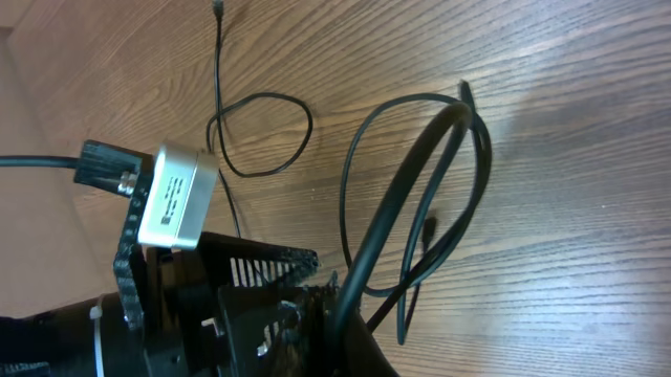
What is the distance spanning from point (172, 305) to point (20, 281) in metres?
0.83

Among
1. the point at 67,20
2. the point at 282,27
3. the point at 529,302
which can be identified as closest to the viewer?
the point at 529,302

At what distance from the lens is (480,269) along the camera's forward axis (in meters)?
0.34

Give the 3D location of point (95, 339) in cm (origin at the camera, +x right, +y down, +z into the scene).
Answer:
(-9.9, 6.4, 14.0)

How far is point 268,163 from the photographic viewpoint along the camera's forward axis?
0.45 m

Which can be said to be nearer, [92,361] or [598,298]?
[92,361]

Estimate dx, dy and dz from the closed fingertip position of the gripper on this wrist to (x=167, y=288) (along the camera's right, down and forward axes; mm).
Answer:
(-74, 11, 58)

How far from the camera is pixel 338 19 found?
34.6 cm

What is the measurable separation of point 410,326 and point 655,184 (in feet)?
0.90

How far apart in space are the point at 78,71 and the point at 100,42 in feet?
0.36

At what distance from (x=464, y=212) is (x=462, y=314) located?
122 mm

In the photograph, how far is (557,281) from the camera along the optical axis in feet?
1.01

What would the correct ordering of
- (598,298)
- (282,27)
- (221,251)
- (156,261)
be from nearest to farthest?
1. (156,261)
2. (221,251)
3. (598,298)
4. (282,27)

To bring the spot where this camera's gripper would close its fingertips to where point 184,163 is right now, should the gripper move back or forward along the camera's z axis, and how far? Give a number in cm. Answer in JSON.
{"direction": "forward", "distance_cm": 4.1}

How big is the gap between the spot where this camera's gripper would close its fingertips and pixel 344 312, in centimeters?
1.9

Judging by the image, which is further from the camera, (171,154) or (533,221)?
(533,221)

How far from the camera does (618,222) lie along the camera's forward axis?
0.27 m

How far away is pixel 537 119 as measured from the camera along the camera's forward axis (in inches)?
11.10

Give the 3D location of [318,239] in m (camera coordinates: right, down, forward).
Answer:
(-0.018, 0.068, 0.442)

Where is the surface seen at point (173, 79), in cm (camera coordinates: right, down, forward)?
(-23.5, -16.0, 50.1)

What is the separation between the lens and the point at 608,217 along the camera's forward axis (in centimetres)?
27.5

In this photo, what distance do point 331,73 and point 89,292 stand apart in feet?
2.68

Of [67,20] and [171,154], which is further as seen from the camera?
[67,20]

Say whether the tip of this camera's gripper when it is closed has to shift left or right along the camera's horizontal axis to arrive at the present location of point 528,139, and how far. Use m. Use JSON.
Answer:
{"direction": "right", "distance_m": 0.168}

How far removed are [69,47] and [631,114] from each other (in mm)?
832

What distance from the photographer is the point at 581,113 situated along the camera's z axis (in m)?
0.27

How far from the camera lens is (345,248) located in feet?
1.39
